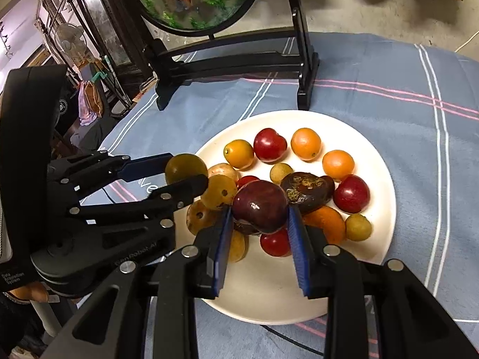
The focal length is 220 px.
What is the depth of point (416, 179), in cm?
20.0
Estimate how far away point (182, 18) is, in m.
0.329
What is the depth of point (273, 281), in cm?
19.1
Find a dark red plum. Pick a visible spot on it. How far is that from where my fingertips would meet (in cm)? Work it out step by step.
Where the fingertips would meet: pixel (263, 215), depth ≈ 12.9 cm
Dark red plum: pixel (261, 206), depth ≈ 10.9 cm
Ahead = object depth - fingertip depth = 10.9 - 12.9 = -2.0 cm
Right of the fingertips ≈ -0.1 cm
Down from the fingertips ≈ -1.1 cm
Straight-line distance = sqrt(ahead^2 + right^2 + down^2) = sqrt((-2.0)^2 + (-0.1)^2 + (-1.1)^2) = 2.3 cm
